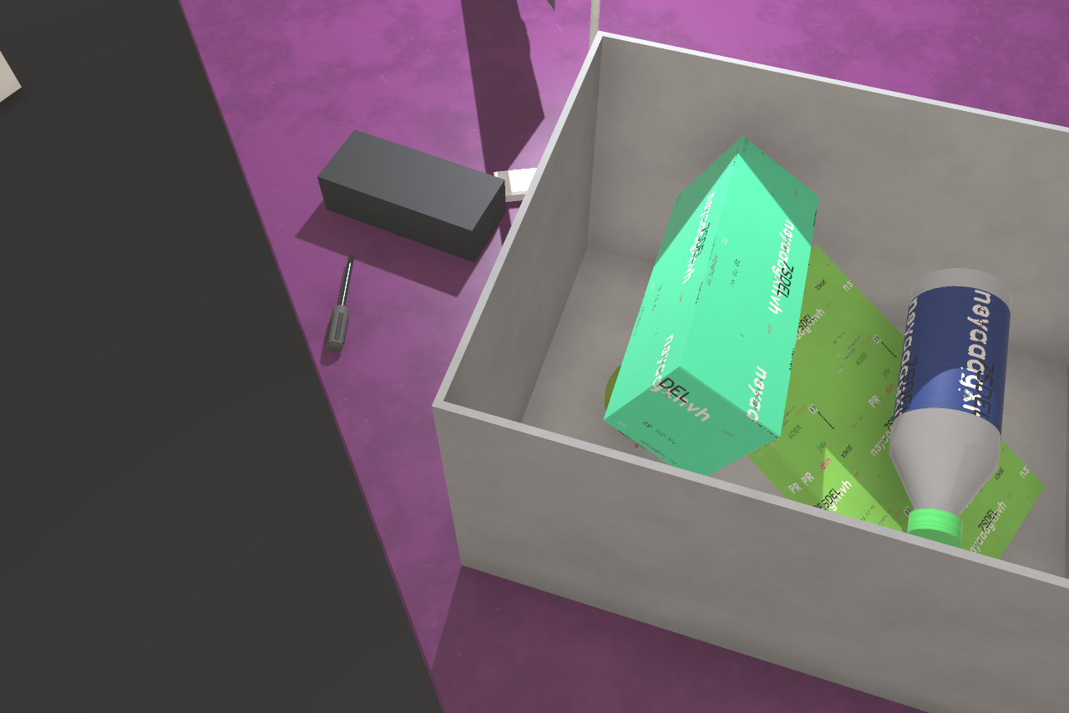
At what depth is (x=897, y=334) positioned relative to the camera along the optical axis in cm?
65.5

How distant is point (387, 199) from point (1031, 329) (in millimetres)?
515

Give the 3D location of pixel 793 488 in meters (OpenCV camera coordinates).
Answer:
(0.164, 0.083, 0.580)

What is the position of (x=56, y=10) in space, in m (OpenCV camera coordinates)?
(-1.080, -0.782, 2.077)

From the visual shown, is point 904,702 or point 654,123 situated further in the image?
point 654,123

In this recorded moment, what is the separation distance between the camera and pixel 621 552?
52.7 cm

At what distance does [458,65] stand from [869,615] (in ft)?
2.15

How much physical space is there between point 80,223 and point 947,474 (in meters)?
1.65

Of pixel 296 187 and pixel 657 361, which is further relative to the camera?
pixel 296 187

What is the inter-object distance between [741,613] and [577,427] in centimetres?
19.8

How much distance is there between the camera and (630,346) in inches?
21.70

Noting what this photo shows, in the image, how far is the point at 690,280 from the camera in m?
0.53

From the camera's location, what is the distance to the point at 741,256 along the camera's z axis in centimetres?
54.0

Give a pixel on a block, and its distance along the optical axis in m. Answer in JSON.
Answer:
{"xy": [413, 194], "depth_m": 0.768}

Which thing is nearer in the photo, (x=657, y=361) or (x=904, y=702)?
(x=657, y=361)

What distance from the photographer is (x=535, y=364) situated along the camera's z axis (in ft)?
2.26

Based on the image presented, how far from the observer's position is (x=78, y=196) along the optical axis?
1769 millimetres

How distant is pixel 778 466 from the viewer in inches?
22.76

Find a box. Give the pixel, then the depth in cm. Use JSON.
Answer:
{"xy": [719, 316], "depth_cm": 50.4}
